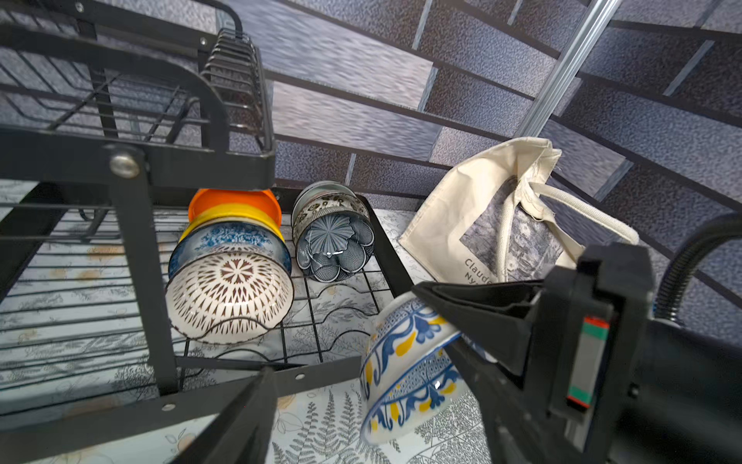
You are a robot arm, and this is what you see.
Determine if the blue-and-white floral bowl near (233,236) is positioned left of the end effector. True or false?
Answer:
true
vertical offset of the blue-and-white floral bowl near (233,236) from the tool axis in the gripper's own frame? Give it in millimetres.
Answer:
29mm down
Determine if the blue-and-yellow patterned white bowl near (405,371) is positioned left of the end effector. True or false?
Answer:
false
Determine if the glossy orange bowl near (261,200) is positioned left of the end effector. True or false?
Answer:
true
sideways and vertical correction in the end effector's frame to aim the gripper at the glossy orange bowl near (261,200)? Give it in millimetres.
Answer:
145mm left / 31mm down
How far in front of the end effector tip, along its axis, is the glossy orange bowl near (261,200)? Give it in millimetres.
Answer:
approx. 252mm
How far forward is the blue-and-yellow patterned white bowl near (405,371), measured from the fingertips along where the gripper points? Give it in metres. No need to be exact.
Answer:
approx. 0.02m
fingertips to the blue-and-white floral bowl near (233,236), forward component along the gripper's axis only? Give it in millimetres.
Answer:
approx. 159mm
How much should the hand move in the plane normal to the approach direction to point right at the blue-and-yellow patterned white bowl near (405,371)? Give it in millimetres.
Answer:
15mm right / 26mm down
